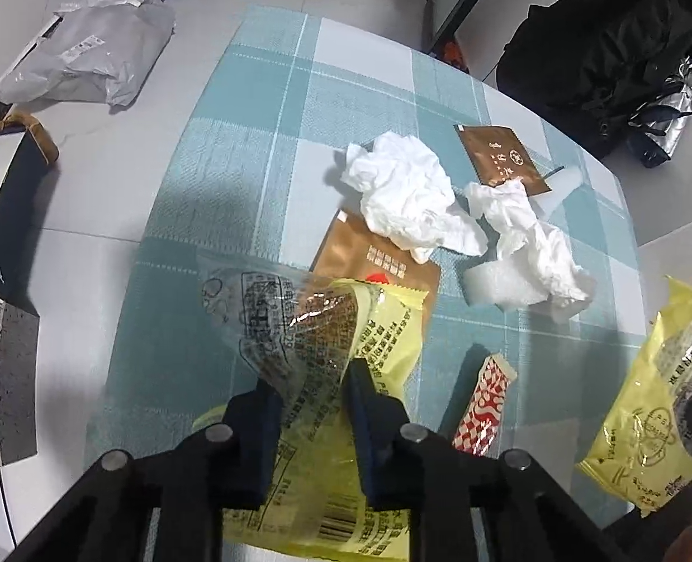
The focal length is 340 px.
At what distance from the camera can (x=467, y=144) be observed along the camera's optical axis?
20.8 centimetres

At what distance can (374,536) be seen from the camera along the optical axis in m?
0.086

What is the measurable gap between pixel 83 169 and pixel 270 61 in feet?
1.825

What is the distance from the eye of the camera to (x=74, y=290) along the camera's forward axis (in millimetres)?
437

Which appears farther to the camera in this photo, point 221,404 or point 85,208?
point 85,208

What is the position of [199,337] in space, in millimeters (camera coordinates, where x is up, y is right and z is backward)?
(-22, -57, -124)

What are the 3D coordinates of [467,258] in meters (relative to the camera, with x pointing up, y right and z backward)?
(0.012, 0.067, -0.181)

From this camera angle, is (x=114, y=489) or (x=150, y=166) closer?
(x=114, y=489)

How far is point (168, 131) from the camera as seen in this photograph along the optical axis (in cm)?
57.2

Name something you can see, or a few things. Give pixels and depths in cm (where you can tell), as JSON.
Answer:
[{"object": "checked table", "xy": [258, 100], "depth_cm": 16.4}, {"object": "black bag", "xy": [610, 49]}, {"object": "grey mail bag", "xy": [90, 55], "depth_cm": 42.0}, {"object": "red-and-white checked wrapper", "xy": [482, 401], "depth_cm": 15.2}, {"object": "larger brown packet", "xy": [370, 262], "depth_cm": 15.5}]

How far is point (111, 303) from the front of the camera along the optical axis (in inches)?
18.07

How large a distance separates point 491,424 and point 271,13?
0.970 ft

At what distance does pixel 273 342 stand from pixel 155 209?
0.082 meters

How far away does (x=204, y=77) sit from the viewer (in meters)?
0.636

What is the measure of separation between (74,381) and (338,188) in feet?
1.727

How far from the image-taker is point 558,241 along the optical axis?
16.6 centimetres

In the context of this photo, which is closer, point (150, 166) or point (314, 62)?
point (314, 62)

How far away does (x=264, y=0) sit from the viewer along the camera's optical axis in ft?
2.611
